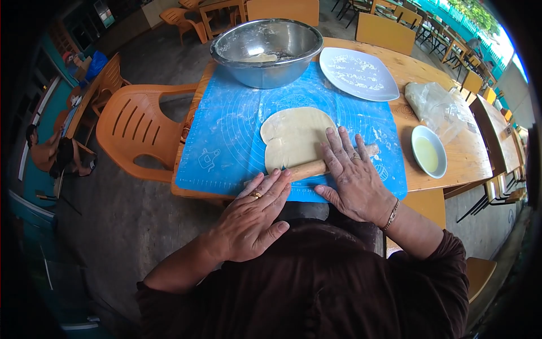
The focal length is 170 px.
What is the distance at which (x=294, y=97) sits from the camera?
1.268 feet

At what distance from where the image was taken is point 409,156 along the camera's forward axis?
0.315 metres

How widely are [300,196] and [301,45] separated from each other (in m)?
0.367

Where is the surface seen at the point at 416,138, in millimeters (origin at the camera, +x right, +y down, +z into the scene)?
(329, -63, 297)

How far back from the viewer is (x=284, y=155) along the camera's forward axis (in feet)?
1.097

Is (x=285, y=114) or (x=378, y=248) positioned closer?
(x=285, y=114)

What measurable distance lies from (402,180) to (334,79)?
0.294m

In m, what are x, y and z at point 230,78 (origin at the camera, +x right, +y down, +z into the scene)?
(-0.120, -0.243, 0.426)

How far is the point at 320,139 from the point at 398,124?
0.722ft

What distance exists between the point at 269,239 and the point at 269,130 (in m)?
0.218

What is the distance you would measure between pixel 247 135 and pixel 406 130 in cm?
38.7

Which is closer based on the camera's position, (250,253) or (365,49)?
(250,253)

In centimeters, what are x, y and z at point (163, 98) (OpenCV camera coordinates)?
(-103.9, -63.3, 129.6)

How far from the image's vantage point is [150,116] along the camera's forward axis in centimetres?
75.0

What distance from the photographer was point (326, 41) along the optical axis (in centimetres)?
47.7

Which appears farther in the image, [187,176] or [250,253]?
[187,176]

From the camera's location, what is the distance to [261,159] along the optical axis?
33.5cm

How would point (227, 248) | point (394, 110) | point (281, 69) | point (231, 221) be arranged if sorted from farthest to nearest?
1. point (394, 110)
2. point (281, 69)
3. point (231, 221)
4. point (227, 248)

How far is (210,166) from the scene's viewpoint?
0.336 metres

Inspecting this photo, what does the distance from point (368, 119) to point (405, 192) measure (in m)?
0.186

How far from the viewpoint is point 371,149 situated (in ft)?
0.988

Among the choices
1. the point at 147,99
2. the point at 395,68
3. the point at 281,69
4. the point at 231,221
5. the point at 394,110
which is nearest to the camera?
the point at 231,221

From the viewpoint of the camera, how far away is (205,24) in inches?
54.40
